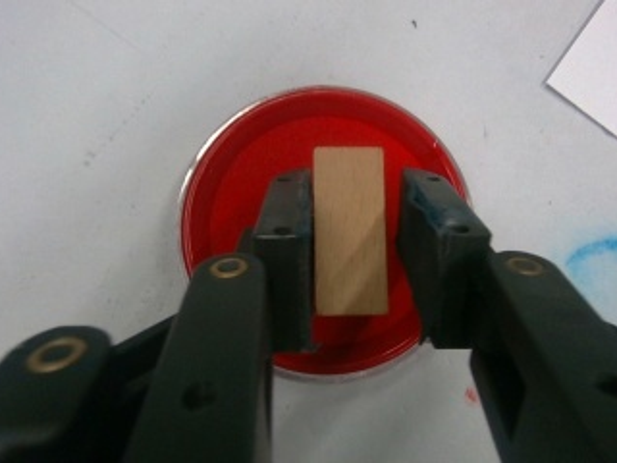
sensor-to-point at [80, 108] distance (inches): 5.2
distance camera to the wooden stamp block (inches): 3.3
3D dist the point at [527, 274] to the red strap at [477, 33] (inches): no red strap in this image
